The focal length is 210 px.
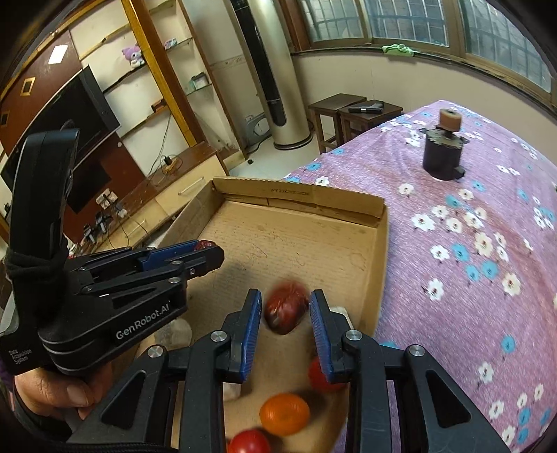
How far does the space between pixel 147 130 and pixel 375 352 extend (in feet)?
6.73

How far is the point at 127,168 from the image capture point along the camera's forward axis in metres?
1.45

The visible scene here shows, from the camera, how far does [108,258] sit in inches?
4.89

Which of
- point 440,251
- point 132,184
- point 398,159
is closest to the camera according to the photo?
point 440,251

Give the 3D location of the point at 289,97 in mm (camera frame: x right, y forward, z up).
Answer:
(44, 1505, 1191)

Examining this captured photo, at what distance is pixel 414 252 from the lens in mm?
183

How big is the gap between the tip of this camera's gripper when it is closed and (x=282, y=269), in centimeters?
7.1

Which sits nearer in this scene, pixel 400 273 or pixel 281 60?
pixel 400 273

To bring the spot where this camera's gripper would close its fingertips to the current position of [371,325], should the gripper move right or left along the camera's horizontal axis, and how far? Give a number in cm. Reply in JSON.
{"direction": "right", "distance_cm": 5.9}

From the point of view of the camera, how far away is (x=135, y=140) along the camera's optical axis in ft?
4.51

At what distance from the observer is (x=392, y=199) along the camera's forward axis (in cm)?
22.7

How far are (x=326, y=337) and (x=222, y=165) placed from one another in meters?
1.70

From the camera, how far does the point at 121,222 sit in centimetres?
129.3

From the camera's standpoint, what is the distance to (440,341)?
12.7cm

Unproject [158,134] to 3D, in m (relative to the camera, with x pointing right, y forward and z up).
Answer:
(-1.106, 1.481, 0.931)

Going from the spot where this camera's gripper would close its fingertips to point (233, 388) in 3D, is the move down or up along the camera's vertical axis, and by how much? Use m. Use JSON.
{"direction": "down", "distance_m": 0.073}

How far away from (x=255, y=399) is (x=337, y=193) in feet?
0.64

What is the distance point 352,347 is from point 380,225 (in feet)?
0.48

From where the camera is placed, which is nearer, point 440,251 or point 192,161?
point 440,251

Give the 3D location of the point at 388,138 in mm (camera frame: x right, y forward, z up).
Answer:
(169, 290, 166)

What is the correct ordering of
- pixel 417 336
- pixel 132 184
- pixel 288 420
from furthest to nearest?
pixel 132 184
pixel 417 336
pixel 288 420

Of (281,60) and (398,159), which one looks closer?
(398,159)

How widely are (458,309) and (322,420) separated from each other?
0.15 metres

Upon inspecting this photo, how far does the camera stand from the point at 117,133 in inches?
48.24

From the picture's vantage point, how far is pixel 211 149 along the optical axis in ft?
5.05

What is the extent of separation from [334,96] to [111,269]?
1689 mm

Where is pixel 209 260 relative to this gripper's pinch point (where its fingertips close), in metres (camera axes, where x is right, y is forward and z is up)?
(-0.058, 0.027, 0.022)
